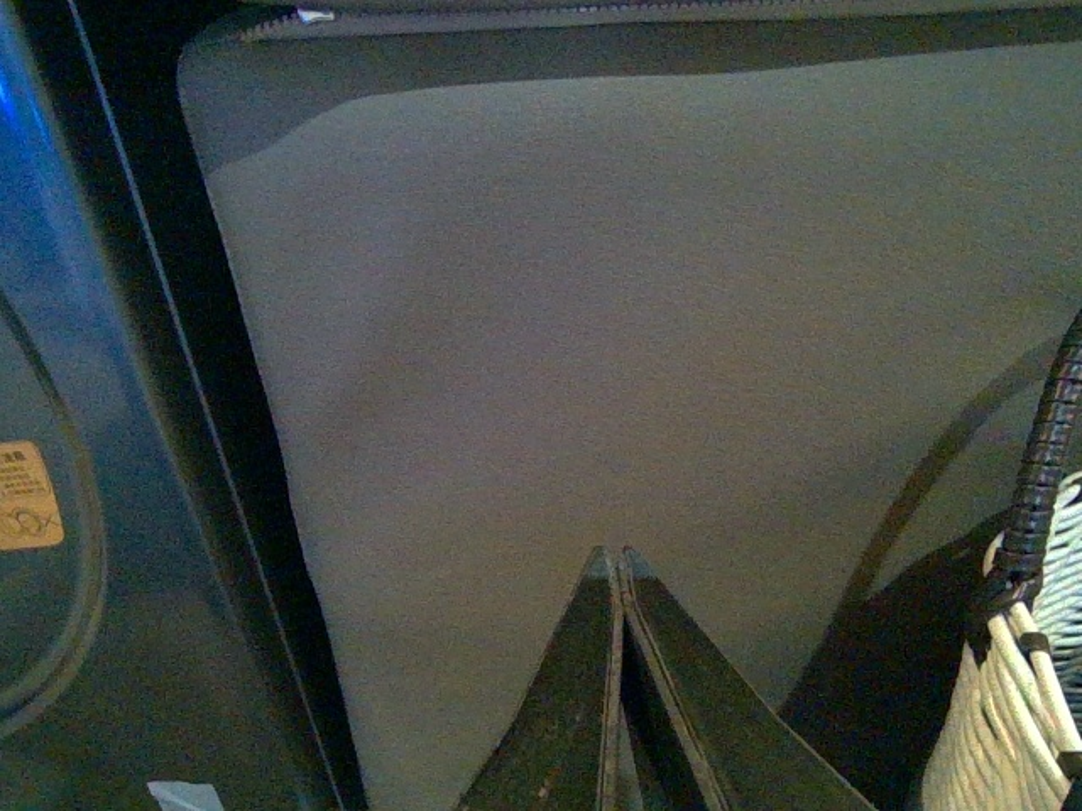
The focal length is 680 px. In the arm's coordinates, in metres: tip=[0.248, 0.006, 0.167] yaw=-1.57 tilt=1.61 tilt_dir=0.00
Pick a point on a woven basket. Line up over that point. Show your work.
Woven basket: at (1032, 676)
Going straight down, the gripper lands at: (594, 564)
Gap right in the picture ≈ 0.122 m
Gap up in the picture ≈ 0.048 m (measured in the arm's xy plane; from this camera angle, the point appears below the landing spot)
Picture right, in the arm's axes = (cos(yaw), sin(yaw)) = (cos(-1.57), sin(-1.57)) = (0.001, -1.000)
Picture up, in the arm's axes = (-sin(yaw), cos(yaw)) = (1.000, 0.001)
Move = gap right × picture right + gap up × picture up = 0.122 × (0.001, -1.000) + 0.048 × (1.000, 0.001) = (0.048, -0.122) m
Target = tip + move = (0.248, 0.006) + (0.048, -0.122) = (0.296, -0.116) m
Length of the move = √(0.048² + (-0.122)²) = 0.131 m
Lined up to begin with (within 0.02 m)? 0.131 ≥ 0.02, so no
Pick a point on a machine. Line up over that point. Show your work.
Machine: at (102, 507)
Going straight down, the gripper lands at: (594, 564)
Gap right in the picture ≈ -0.209 m
Gap up in the picture ≈ 0.167 m
Picture right, in the arm's axes = (cos(yaw), sin(yaw)) = (cos(-1.57), sin(-1.57)) = (0.001, -1.000)
Picture up, in the arm's axes = (-sin(yaw), cos(yaw)) = (1.000, 0.001)
Move = gap right × picture right + gap up × picture up = -0.209 × (0.001, -1.000) + 0.167 × (1.000, 0.001) = (0.167, 0.209) m
Target = tip + move = (0.248, 0.006) + (0.167, 0.209) = (0.415, 0.215) m
Length of the move = √(0.167² + 0.209²) = 0.268 m
Lined up to begin with (within 0.02 m)? 0.268 ≥ 0.02, so no
